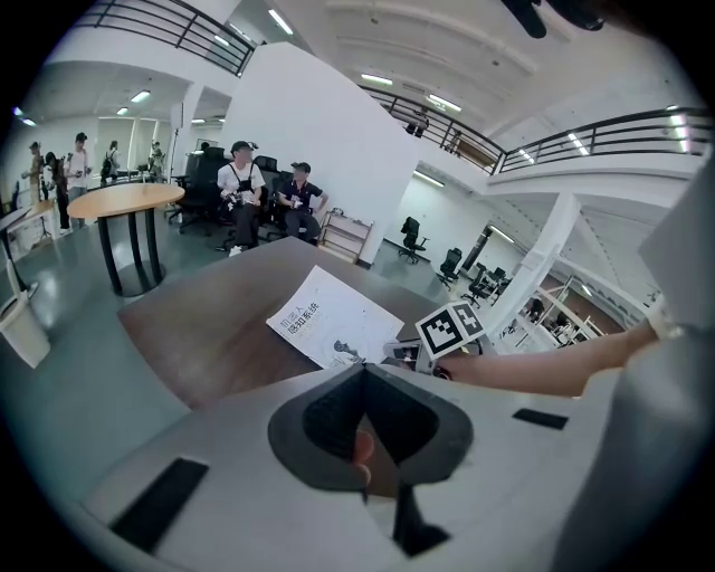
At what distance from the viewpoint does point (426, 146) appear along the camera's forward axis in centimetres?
294.6

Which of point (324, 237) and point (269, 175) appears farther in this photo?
point (324, 237)

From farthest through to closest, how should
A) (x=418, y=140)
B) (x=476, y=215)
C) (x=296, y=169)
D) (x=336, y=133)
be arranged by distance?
(x=476, y=215)
(x=418, y=140)
(x=336, y=133)
(x=296, y=169)

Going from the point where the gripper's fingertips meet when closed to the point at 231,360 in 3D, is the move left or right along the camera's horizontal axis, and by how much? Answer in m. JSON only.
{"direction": "left", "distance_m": 0.250}

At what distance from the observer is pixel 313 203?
2.277 metres

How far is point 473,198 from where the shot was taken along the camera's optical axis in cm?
410.4

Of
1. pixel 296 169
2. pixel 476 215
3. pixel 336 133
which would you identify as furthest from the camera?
pixel 476 215

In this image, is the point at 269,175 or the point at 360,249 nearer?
the point at 269,175

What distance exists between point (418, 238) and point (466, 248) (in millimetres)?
1650

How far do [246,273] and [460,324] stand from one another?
1.884ft

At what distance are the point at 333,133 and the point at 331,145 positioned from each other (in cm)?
19.6

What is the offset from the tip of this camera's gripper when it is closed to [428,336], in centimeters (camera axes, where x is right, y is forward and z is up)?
(9.8, 13.6, -3.2)

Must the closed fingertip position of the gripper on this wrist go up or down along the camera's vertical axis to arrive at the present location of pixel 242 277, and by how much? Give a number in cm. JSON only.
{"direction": "up", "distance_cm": 6.8}

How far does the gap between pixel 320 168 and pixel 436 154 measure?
2612mm

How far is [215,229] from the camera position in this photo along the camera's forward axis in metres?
2.030

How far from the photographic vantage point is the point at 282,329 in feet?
1.185

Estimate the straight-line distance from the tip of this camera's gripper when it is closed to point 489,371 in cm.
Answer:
23.5

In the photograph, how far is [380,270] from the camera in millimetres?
3269

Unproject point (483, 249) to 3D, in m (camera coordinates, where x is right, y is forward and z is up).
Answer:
(4.321, 5.134, 1.152)

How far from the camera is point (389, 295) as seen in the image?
71.5 cm

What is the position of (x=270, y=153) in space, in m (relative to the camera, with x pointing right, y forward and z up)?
(-1.492, 2.211, 2.150)

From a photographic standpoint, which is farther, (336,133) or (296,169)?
(336,133)

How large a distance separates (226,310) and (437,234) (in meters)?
5.522

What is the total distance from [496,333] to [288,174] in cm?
369.9

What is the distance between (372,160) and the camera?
7.055 feet

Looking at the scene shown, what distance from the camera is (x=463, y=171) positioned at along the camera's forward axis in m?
3.053

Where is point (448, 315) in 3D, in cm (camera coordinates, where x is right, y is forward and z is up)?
(13.1, 23.2, -5.0)
